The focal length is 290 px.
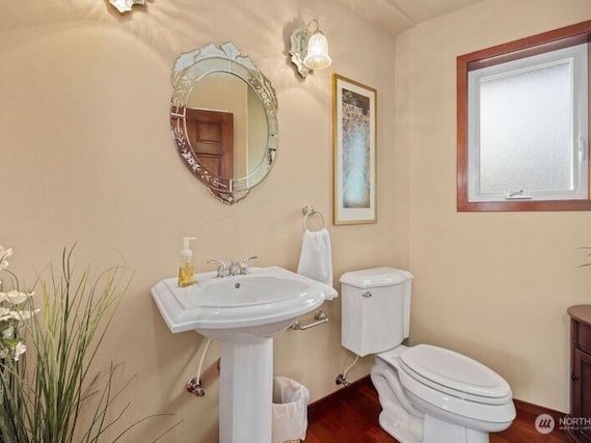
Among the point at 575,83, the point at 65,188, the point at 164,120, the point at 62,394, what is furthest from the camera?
the point at 575,83

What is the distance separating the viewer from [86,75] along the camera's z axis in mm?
1028

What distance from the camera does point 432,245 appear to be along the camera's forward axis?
1996mm

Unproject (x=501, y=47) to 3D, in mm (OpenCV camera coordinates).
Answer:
(1239, -1049, 1715)

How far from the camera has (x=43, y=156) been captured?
0.96 meters

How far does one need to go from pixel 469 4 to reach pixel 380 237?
5.12 feet

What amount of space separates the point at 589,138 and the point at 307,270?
1630mm

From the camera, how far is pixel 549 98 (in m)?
1.61

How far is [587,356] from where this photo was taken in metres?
1.27

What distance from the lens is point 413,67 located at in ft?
6.70

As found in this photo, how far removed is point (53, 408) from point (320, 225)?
1271 millimetres

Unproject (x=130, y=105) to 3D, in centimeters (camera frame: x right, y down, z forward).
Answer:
(-60, -43, 110)

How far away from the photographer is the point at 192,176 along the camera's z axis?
1245 mm

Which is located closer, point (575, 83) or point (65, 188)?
point (65, 188)

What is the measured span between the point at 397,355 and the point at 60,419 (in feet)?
4.76

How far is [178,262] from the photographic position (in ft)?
3.99

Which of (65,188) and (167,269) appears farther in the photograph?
(167,269)

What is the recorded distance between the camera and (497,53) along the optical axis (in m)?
1.73

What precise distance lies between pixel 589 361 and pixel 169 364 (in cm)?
183

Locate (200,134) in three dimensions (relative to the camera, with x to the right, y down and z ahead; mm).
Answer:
(-396, -369, 1259)

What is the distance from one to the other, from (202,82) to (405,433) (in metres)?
1.91

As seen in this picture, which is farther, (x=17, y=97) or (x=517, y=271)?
(x=517, y=271)

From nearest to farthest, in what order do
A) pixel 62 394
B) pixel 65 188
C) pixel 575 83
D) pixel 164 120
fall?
pixel 62 394 → pixel 65 188 → pixel 164 120 → pixel 575 83
